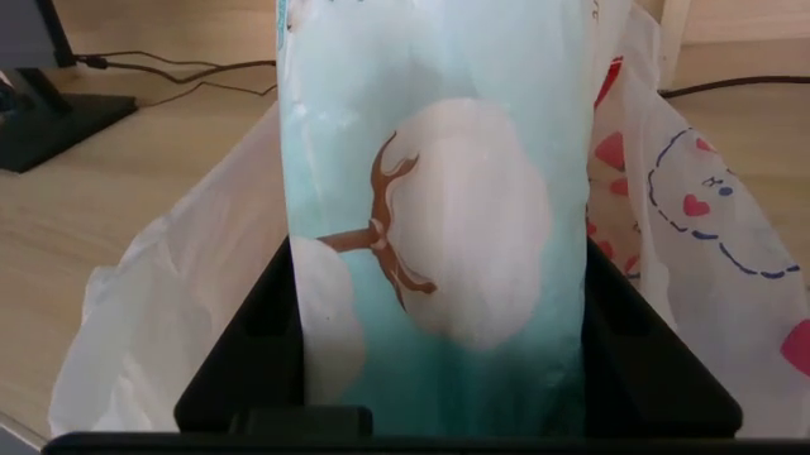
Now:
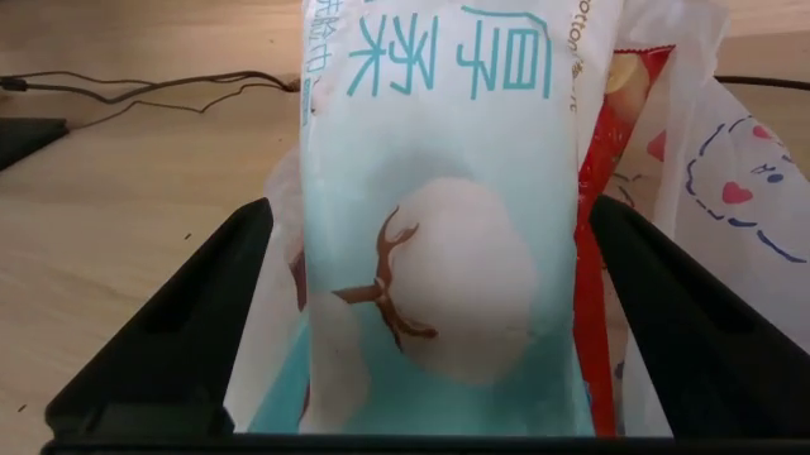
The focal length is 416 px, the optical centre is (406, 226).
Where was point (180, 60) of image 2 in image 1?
[245, 44]
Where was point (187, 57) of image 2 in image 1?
[252, 42]
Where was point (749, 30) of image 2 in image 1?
out of view
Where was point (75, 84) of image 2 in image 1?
[143, 64]
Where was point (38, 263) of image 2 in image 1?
[121, 229]
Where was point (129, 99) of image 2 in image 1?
[197, 80]
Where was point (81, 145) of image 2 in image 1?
[151, 122]
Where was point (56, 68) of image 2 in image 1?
[127, 49]
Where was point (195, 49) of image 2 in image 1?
[260, 34]
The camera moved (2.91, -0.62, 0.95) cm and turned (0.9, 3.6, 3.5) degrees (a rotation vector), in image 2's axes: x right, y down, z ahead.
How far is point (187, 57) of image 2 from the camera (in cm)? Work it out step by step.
Same point in image 1: (252, 42)
Lens distortion: small
With the camera's turn undone = (252, 42) rotated by (-0.9, -3.6, -3.5) degrees = (212, 56)
Shift in x = 212 − 187 = 25 px
Pixels from centre = 212 − 406 = -194 px
Depth = (focal length × move right − pixels from centre × move ahead) / shift = (416 × 2.91 − (-194) × 0.95) / 25 = (1210.56 − (-184.3)) / 25 = 1394.86 / 25 = 55.8 cm
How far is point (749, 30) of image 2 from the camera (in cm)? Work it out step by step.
Same point in image 1: out of view, so can't triangulate
Estimated depth ≈ 38.6 cm
